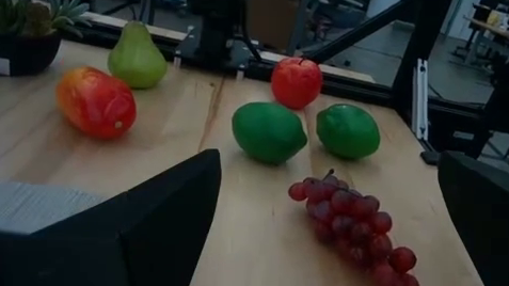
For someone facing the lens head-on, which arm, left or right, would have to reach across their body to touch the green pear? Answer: left
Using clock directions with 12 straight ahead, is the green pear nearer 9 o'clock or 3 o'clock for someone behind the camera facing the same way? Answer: 9 o'clock
